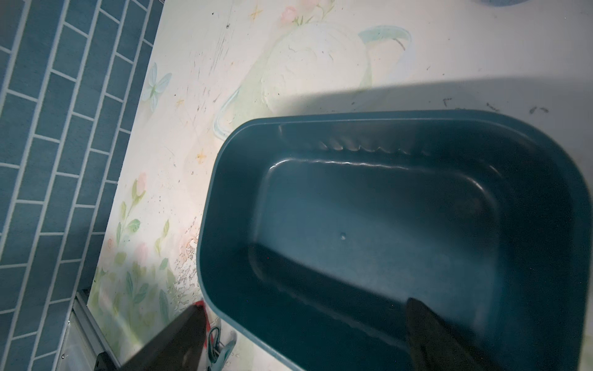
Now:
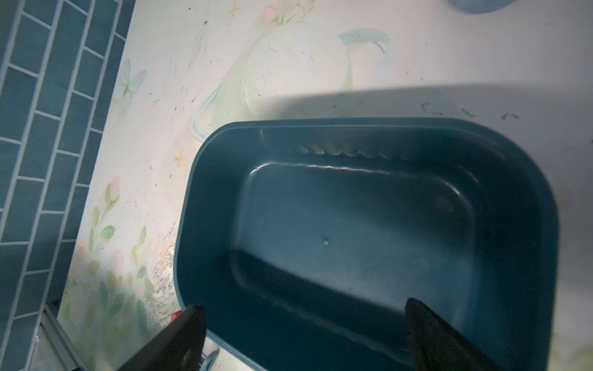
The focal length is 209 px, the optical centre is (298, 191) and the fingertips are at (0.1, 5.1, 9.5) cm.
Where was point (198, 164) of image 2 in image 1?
[220, 161]
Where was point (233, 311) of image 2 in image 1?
[252, 301]
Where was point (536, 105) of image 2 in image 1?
[568, 98]
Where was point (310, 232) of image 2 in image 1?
[327, 227]
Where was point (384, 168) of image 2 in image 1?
[404, 163]
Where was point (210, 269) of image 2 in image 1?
[229, 261]
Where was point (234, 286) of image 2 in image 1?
[252, 278]
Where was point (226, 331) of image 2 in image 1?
[245, 319]
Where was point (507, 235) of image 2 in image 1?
[536, 231]
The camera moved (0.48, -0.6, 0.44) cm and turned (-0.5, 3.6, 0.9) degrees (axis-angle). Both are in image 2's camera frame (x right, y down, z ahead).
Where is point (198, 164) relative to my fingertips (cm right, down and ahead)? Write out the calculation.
Same point in image 1: (220, 161)
Lens distortion: small
Without the rotation = (220, 161) rotated by (0.5, -3.6, -0.9) degrees = (204, 160)
Disparity in x = 204 - 198 = 6 px, too small to triangulate
Estimated depth ≈ 19.5 cm
Right of the camera = (x - centre x) · depth / focal length = (198 - 298) · 19.5 / 209 = -9.3 cm
Down from the camera = (y - centre y) · depth / focal length = (164 - 191) · 19.5 / 209 = -2.5 cm
From the fingertips = (right, down, depth) - fingertips = (-9.3, -2.5, 19.5) - (0.1, 5.1, 9.5) = (-9.4, -7.6, 10.0) cm
Would the fingertips close on that exact spot? no
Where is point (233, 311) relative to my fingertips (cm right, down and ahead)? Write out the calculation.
Same point in image 1: (252, 301)
Lens distortion: small, but non-square pixels can throw off triangulation
Estimated depth ≈ 19.7 cm
Right of the camera ≈ -6.2 cm
Down from the camera ≈ 10.5 cm
From the fingertips = (right, down, depth) - fingertips = (-6.2, 10.5, 19.7) - (0.1, 5.1, 9.5) = (-6.3, 5.4, 10.2) cm
Would the fingertips close on that exact spot? no
